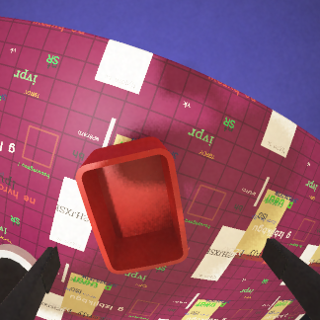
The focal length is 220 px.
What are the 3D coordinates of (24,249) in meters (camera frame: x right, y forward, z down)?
(-0.200, 0.265, 0.140)

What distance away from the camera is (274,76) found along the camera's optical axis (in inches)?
47.52

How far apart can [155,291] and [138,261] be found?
0.14m

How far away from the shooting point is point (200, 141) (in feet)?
0.85

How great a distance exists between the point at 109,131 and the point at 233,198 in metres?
0.18

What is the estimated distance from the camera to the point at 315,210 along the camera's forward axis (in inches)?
12.65

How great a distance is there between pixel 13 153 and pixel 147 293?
0.970 ft

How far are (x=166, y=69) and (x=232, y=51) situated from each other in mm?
1135

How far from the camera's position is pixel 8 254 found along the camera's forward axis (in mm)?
243

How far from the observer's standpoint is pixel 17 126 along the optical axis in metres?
0.22

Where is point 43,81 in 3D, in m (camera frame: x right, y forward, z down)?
(-0.132, 0.214, -0.091)

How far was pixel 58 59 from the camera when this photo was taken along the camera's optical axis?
21.1 centimetres

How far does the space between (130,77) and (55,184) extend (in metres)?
0.16

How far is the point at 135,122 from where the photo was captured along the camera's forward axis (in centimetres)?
24.2

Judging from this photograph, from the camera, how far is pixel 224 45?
1119 mm

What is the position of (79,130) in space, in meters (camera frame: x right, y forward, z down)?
(-0.092, 0.235, -0.034)

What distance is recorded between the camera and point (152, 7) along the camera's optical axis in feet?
3.32
